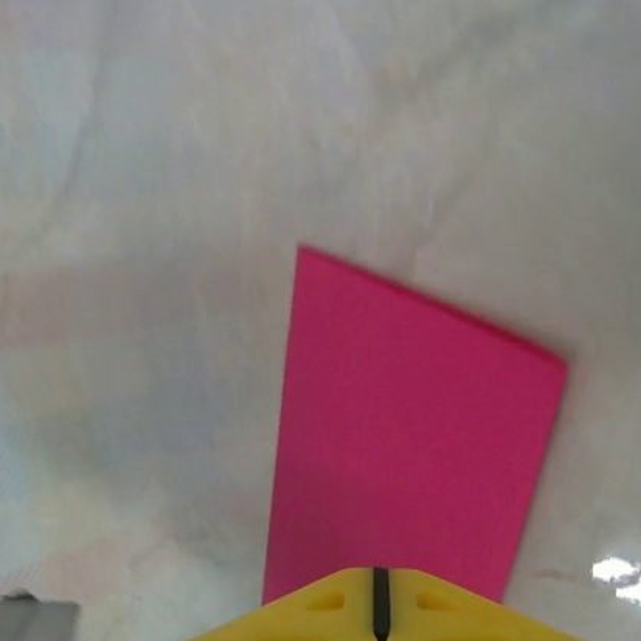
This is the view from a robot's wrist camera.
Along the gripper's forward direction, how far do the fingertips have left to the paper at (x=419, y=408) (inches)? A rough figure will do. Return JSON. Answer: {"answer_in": 3}
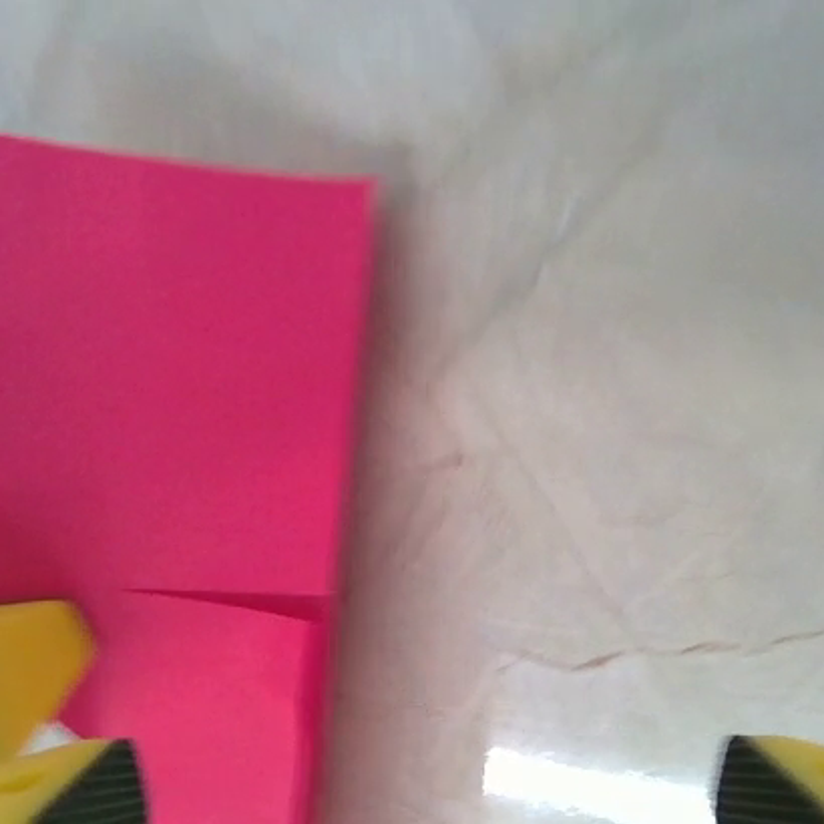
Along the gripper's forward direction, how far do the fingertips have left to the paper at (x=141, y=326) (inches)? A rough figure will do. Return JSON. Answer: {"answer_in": 4}
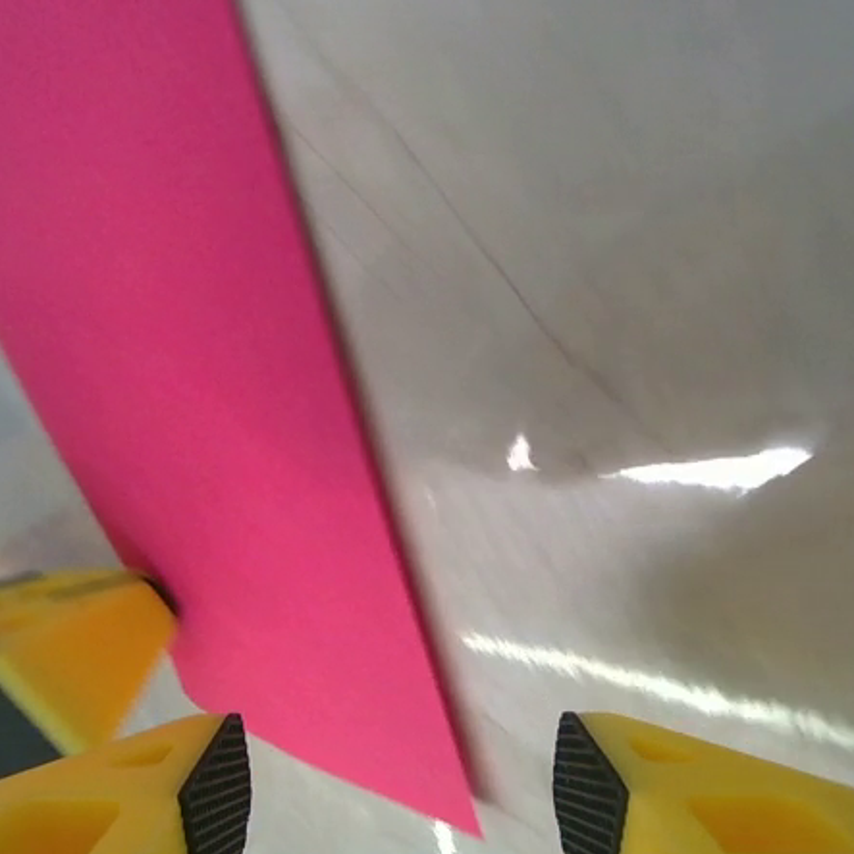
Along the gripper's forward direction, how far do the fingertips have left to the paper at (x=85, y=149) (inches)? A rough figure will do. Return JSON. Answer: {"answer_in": 2}
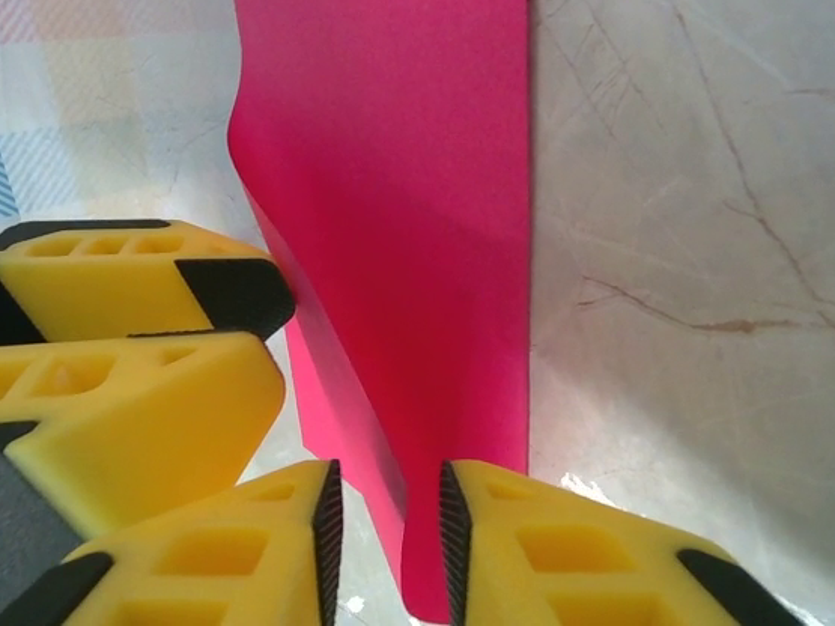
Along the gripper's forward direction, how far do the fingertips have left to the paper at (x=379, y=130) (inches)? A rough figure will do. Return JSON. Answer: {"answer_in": 2}
